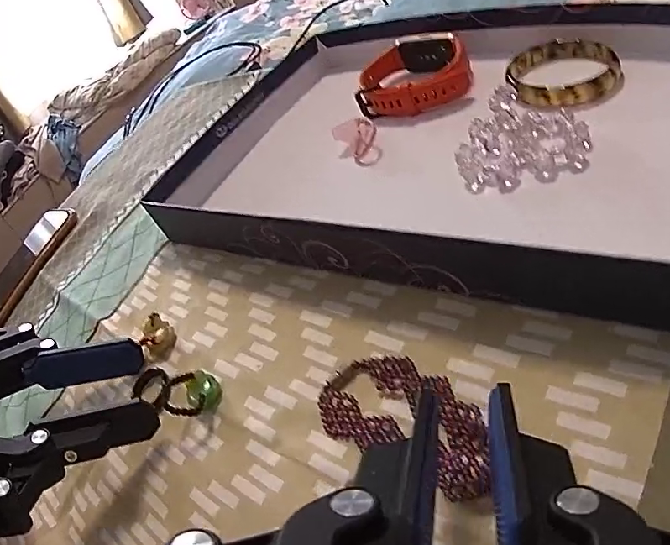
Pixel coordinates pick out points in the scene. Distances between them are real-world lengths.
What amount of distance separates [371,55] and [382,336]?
23.6 centimetres

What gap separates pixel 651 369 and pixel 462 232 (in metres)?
0.093

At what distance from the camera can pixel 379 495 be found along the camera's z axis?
0.279 ft

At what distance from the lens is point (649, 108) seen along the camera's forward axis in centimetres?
19.5

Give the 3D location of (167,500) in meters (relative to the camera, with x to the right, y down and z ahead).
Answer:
(-0.068, 0.084, 0.176)

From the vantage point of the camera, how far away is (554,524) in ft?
0.226

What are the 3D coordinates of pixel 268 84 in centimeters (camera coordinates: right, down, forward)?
(-5.1, -12.8, 34.0)

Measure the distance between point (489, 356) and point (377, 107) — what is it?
0.173 metres

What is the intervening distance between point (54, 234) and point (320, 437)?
13.86 inches

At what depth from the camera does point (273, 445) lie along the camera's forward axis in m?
0.171

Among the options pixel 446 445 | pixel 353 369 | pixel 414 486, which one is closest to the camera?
pixel 414 486

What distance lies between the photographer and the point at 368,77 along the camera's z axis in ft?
0.988

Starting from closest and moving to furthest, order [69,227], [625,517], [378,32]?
1. [625,517]
2. [378,32]
3. [69,227]

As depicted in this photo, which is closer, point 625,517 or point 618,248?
point 625,517

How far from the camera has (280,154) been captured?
1.017 feet

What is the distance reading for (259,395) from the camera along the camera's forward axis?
189 mm

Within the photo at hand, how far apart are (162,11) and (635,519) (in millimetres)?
2838

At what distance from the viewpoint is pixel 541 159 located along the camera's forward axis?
202 millimetres

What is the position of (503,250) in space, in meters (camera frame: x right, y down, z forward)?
(0.048, -0.006, 0.143)

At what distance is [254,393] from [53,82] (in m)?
2.525

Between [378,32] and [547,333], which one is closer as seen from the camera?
[547,333]

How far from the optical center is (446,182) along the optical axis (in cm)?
22.1

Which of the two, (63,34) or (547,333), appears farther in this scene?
(63,34)
